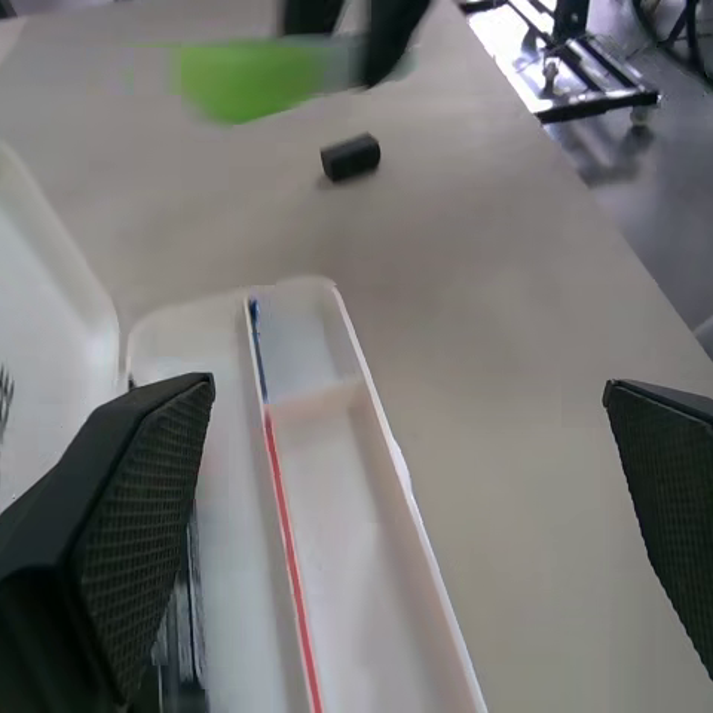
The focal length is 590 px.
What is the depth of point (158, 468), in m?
0.076
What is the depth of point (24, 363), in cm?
17.2
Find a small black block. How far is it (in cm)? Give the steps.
Pixel: (349, 156)
Endpoints: (324, 167), (379, 149)
Span in pixels = sqrt((379 - 324)**2 + (167 - 149)**2) = 58 px
Physical span ~ 3.2 cm
Distance = focal length * physical span / span in pixels = 590 * 3.2 / 58 = 32.6 cm
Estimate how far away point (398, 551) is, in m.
0.166
